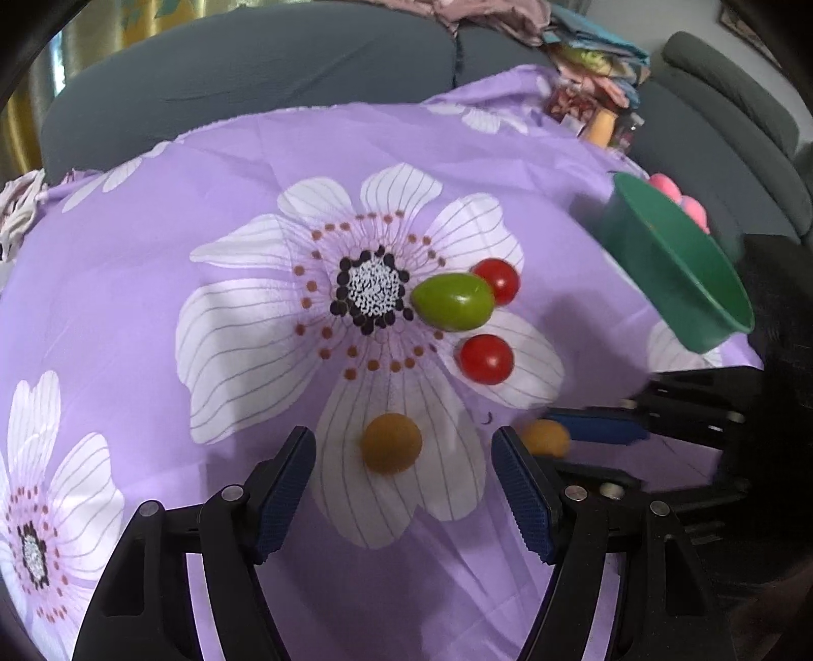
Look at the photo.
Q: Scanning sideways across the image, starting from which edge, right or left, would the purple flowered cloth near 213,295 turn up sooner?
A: Left.
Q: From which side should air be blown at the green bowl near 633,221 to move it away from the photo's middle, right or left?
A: Left.
